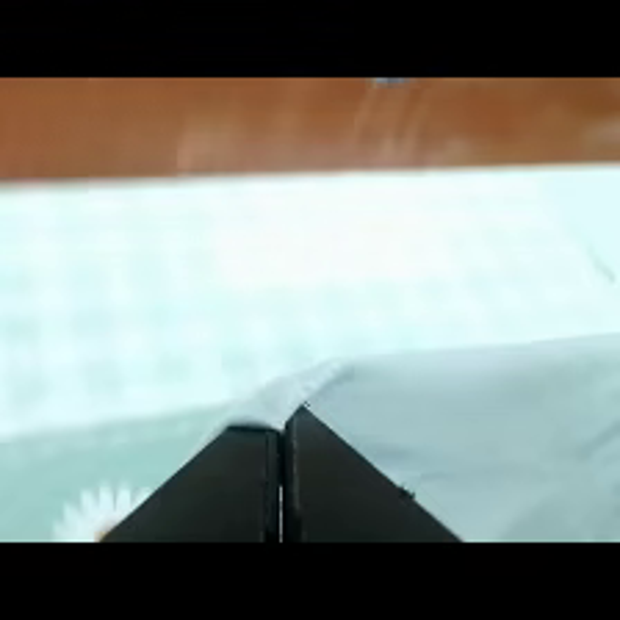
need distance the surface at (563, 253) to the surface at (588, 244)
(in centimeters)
5.9 cm

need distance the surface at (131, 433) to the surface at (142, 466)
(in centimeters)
3.9 cm

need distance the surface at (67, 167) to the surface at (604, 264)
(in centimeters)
82.0 cm

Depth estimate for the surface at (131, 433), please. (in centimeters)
68.6 cm

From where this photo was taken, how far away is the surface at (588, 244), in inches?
41.5 in

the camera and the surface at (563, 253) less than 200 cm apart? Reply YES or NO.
YES

